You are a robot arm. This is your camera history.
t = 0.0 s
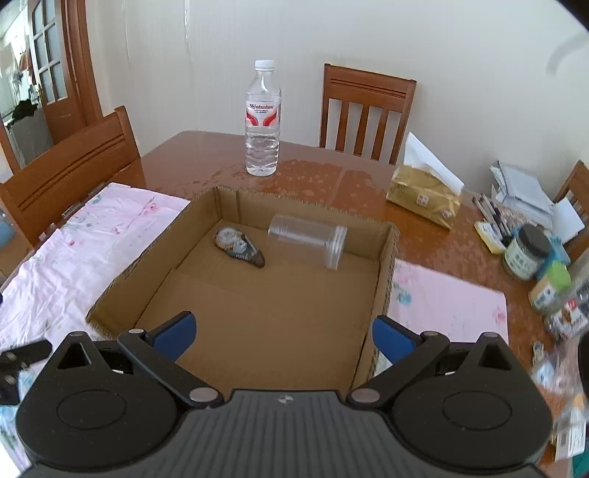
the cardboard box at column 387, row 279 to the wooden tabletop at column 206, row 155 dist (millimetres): 496
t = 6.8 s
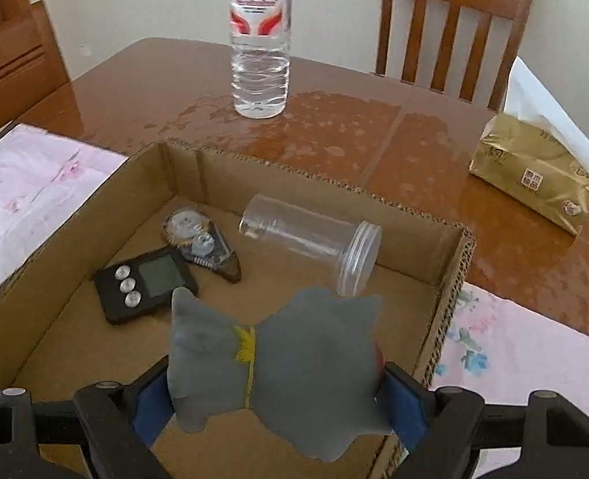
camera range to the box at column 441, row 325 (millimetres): 216
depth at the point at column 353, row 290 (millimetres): 267
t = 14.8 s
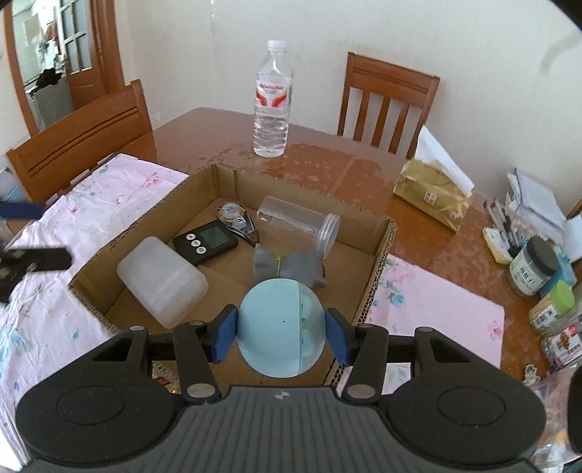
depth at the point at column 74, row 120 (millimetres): 434
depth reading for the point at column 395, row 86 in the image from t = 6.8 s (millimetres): 535
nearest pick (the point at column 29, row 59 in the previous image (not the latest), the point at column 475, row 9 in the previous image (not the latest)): point at column 29, row 59 in the previous image (not the latest)
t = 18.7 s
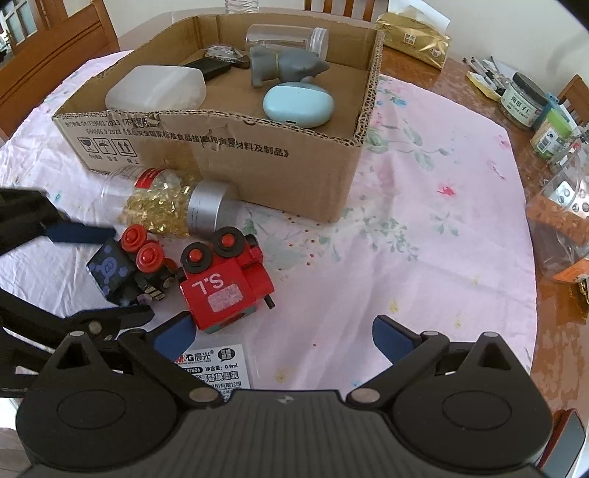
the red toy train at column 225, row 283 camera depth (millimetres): 144
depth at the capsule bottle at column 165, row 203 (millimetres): 154
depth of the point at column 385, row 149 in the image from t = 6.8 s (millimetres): 438
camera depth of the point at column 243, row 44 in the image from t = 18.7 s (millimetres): 284
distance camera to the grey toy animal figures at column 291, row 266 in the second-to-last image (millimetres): 258
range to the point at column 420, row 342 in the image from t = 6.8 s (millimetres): 274
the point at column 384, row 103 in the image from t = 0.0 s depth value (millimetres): 943
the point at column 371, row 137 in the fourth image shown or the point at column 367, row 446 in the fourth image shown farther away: point at column 371, row 137 in the fourth image shown
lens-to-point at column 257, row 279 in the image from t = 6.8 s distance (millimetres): 309
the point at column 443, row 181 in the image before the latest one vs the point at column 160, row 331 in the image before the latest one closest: point at column 160, row 331 in the image before the latest one
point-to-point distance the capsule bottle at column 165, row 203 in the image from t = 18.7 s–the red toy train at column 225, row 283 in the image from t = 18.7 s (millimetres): 63
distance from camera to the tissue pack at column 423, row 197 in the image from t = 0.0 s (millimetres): 412
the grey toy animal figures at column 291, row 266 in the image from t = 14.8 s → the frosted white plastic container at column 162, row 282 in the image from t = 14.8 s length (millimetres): 124
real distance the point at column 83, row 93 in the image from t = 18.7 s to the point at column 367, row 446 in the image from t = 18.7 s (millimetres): 299
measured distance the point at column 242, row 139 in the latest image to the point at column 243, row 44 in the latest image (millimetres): 265
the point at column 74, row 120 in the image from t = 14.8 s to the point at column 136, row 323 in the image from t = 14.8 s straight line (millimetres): 530
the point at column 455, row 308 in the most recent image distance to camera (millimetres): 166
